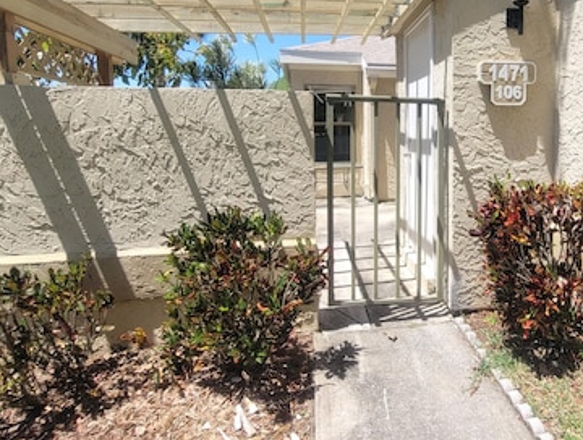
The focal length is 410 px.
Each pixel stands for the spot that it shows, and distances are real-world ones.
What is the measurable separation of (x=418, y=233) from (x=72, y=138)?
12.5 feet

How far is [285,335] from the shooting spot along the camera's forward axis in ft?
12.6

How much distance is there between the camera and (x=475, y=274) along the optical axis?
4.62 m

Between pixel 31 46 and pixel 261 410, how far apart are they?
14.1ft

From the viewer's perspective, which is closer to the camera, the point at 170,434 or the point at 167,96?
the point at 170,434

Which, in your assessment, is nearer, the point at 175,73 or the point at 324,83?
the point at 324,83

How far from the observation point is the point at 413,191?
580 cm

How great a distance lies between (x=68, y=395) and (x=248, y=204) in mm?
2186

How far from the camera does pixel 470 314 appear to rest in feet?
15.4

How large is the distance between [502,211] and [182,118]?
3309 mm

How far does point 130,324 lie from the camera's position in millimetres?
4709

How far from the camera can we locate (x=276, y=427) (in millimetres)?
3515

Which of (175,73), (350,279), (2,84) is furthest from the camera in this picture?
(175,73)

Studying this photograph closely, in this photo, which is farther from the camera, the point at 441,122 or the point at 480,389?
the point at 441,122

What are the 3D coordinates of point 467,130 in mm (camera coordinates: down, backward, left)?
(-995, -4219, -1958)

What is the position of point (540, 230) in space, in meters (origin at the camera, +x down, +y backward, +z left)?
(0.10, -3.60, -2.36)

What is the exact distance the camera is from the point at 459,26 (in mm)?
3975

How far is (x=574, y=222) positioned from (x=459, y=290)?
1556 millimetres

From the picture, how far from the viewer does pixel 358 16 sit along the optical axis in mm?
5794

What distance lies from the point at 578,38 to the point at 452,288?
305cm

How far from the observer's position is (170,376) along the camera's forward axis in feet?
13.5

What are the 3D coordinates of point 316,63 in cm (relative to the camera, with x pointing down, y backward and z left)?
(-418, -1059, -73)

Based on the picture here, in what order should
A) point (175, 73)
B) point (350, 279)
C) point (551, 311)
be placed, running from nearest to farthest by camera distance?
1. point (551, 311)
2. point (350, 279)
3. point (175, 73)
